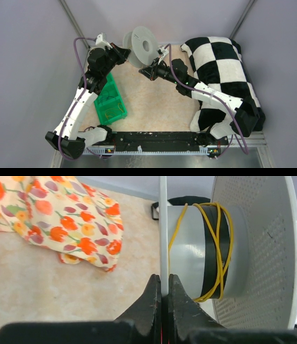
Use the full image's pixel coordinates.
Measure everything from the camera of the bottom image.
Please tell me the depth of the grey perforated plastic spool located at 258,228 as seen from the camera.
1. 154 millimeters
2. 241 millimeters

1.

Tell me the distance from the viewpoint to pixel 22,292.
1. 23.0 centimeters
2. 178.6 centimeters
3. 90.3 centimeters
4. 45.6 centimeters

4.

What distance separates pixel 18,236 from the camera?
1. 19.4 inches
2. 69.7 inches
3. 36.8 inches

1.

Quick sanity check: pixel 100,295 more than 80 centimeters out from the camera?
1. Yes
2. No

2.

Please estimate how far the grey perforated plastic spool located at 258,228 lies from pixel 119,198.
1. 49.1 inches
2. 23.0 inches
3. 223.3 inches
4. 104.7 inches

2.

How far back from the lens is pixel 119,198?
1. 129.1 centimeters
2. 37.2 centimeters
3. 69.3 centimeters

3.

